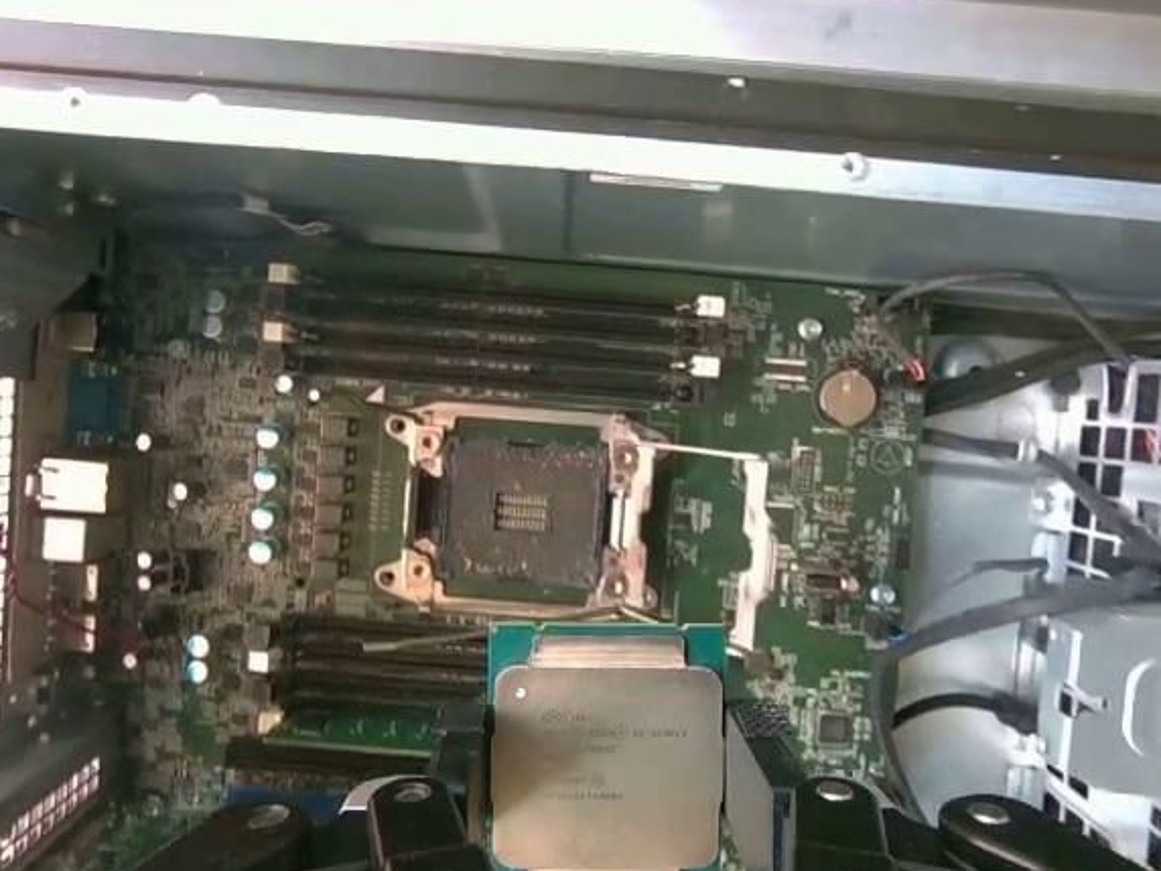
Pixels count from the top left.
Toward the dark square socket at pixel [516, 514], the cpu at pixel [601, 766] must move in the image in this vertical direction: up.
the cpu at pixel [601, 766] is the destination; in depth from the camera, the dark square socket at pixel [516, 514] goes closer
